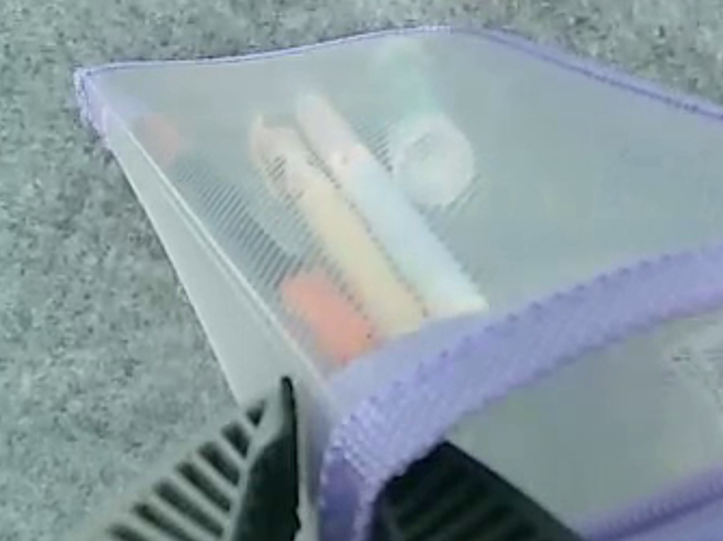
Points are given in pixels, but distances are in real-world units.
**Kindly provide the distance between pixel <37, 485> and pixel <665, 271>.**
20.3 cm

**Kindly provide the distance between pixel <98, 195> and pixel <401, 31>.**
10.6 cm

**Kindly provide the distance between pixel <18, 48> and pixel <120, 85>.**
4.1 cm

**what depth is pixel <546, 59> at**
30.7 cm

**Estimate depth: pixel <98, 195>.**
28.3 cm

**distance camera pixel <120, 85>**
26.5 cm

